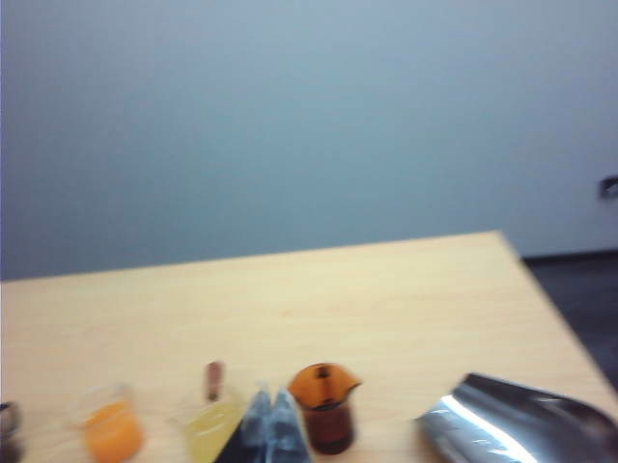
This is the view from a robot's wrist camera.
- Next, the distance between the surface at column 58, row 119 and the surface at column 327, row 159. Measure in centimeters.
- about 104 cm
- The orange cup at column 111, row 426 to the surface at column 503, row 44, how far, in centimeters?
- about 162 cm
- does the orange cup at column 111, row 426 sit further than 32 cm away from the lens
- yep
- Estimate the distance between the camera and the surface at column 362, row 155. Measure in centimeters.
- about 168 cm
- Which is nearer in depth, the surface at column 320, row 430 or the surface at column 503, row 44?
- the surface at column 320, row 430
- What's the 3D distance the surface at column 156, row 181 to the surface at column 69, row 58, in centimeters?
- about 52 cm
- Find the distance between the surface at column 362, row 155 and the surface at column 320, row 430. Measure in centimeters.
- about 138 cm
